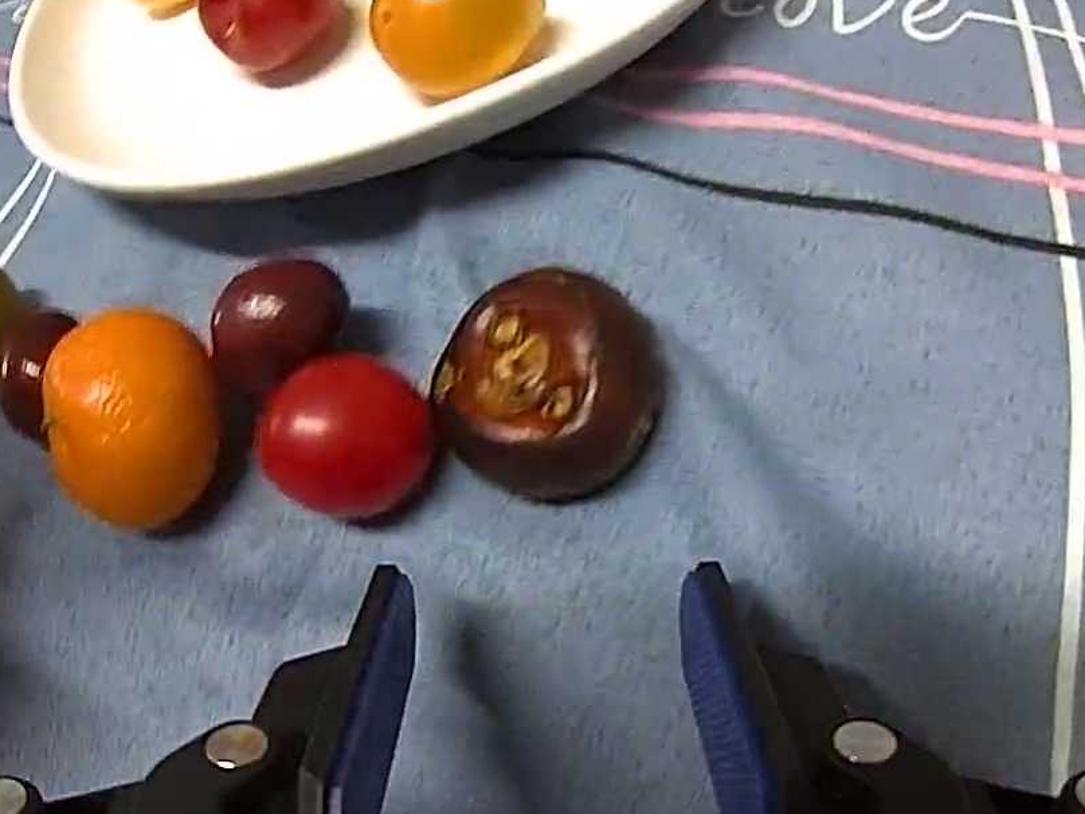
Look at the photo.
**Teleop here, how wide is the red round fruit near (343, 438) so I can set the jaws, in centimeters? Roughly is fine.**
roughly 3 cm

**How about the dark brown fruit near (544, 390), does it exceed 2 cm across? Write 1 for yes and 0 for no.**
1

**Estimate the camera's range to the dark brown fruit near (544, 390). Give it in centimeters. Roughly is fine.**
roughly 14 cm

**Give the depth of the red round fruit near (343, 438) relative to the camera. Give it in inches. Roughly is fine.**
roughly 5 in

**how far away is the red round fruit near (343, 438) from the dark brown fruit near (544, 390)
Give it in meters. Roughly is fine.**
roughly 0.04 m

